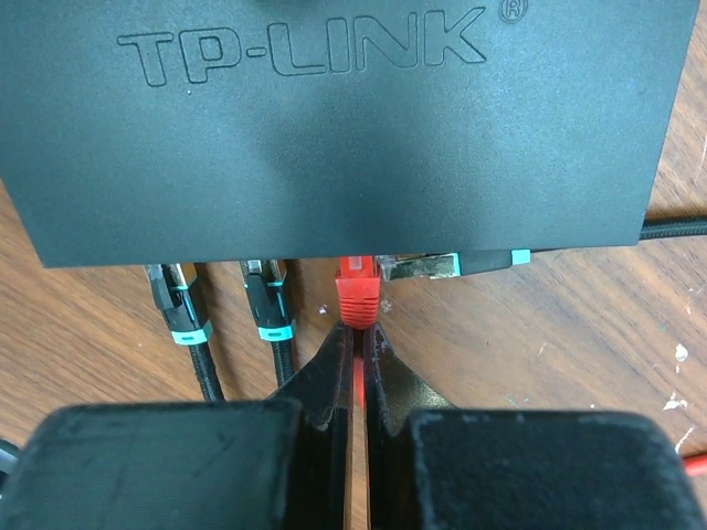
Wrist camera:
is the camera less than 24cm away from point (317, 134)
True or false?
True.
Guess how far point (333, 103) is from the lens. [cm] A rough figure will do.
9cm.
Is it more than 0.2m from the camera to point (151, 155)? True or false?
False.
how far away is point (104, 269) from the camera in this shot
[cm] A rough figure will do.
15cm.
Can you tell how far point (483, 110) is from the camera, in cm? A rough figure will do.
9cm.
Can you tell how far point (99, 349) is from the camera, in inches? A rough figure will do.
6in.
